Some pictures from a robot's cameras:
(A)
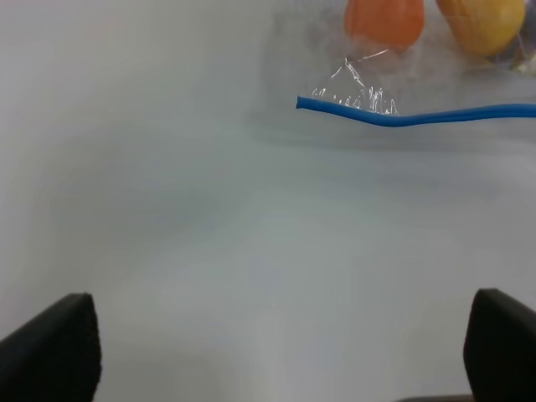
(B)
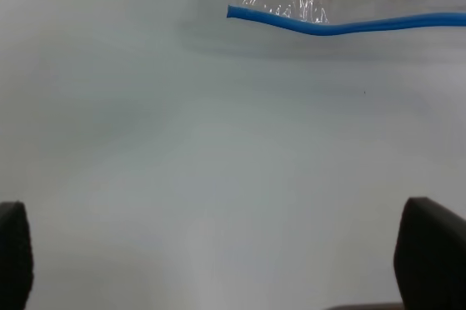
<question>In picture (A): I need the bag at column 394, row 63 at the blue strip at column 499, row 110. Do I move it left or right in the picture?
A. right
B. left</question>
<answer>A</answer>
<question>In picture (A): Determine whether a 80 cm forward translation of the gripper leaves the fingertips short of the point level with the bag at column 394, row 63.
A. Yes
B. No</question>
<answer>B</answer>
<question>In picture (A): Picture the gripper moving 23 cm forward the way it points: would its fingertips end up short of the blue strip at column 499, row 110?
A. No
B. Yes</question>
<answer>B</answer>
